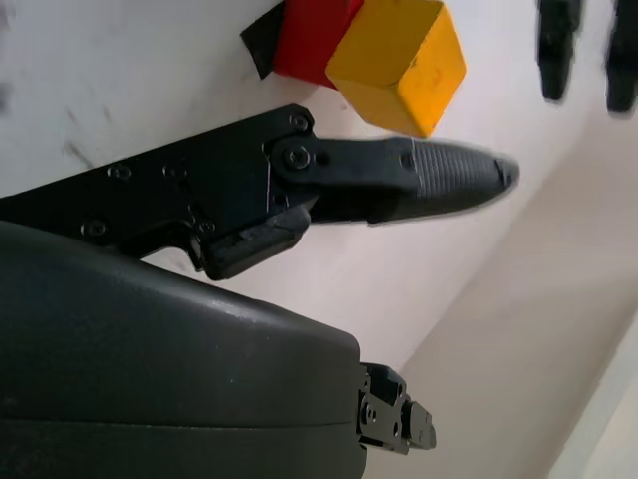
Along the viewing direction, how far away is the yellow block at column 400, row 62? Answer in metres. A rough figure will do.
0.17 m
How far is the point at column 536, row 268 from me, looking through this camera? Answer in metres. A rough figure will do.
0.59 m
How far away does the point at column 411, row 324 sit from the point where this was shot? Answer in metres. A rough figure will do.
0.52 m
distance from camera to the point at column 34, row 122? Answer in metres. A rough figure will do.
0.16 m
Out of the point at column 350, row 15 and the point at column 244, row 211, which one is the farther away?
the point at column 350, row 15
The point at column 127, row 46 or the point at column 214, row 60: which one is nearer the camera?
the point at column 127, row 46
